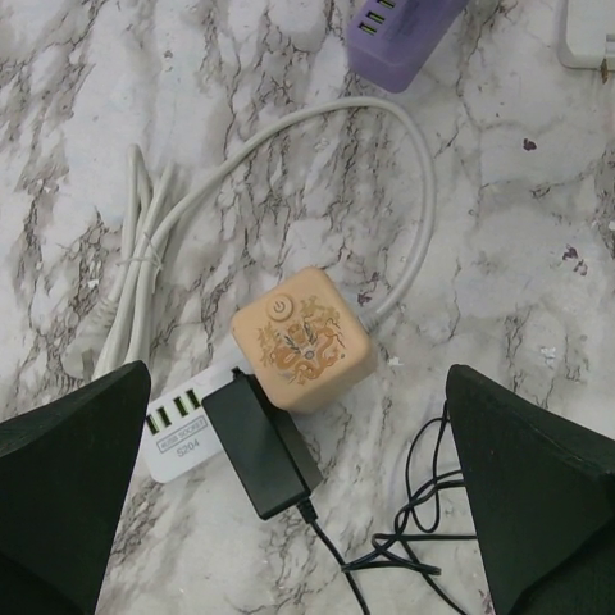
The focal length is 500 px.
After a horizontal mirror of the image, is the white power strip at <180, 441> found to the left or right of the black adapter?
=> right
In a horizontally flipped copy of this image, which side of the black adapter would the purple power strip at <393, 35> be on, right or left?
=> left
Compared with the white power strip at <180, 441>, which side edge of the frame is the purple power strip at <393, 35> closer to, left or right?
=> right
